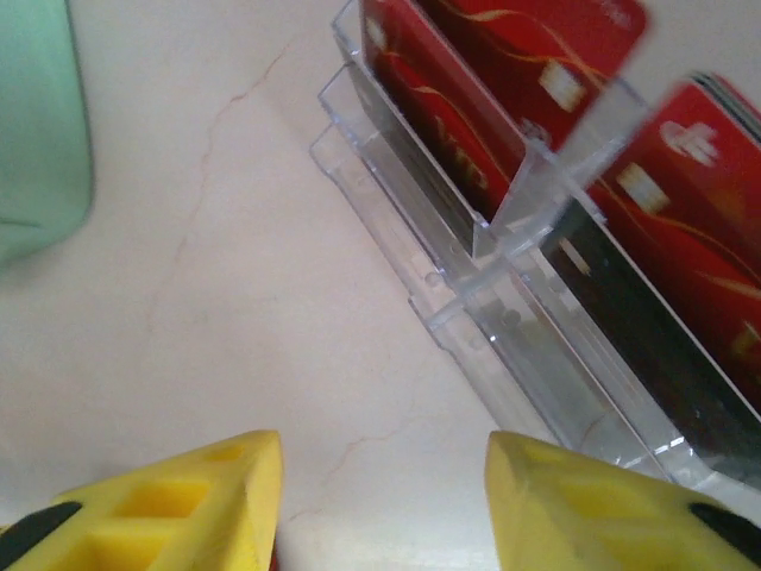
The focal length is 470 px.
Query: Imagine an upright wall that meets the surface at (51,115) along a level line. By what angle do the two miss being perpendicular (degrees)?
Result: 89
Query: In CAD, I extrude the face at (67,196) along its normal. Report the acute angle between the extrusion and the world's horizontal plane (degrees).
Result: 3
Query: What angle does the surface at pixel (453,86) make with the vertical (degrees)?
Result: 31
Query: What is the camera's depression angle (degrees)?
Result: 65
